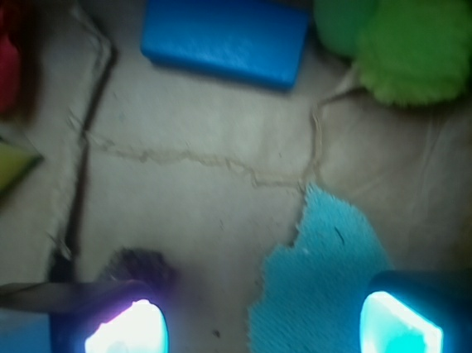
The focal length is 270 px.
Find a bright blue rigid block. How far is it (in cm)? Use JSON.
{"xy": [224, 37], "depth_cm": 10.2}
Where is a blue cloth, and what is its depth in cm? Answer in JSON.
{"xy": [319, 289], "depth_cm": 11.1}
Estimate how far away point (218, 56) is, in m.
0.103
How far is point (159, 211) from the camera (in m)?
0.122
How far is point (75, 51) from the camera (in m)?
0.111
